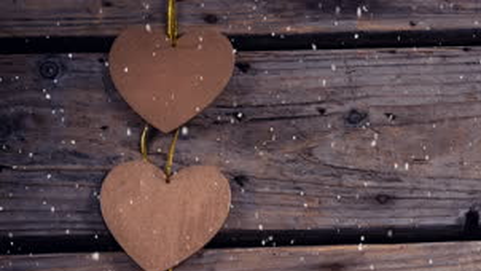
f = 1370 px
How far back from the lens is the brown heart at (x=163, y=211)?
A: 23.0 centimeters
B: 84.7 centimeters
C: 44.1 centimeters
B
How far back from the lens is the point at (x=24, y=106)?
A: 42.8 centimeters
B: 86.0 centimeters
B
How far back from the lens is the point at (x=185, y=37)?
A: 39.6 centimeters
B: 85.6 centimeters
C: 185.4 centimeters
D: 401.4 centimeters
B
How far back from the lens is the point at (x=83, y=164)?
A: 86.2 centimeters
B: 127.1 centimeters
A
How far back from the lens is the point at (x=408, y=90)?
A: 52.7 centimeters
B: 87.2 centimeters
B
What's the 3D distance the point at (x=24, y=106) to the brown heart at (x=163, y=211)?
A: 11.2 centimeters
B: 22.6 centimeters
A
